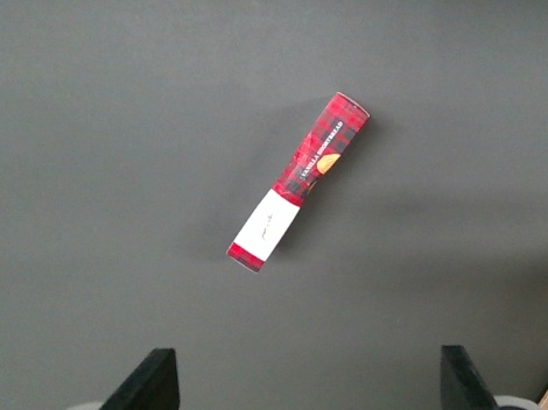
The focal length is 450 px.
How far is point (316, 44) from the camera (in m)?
0.513
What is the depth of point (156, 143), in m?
0.539
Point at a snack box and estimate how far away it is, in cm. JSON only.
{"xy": [297, 179], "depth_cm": 47.4}
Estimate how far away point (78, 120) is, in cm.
53.1
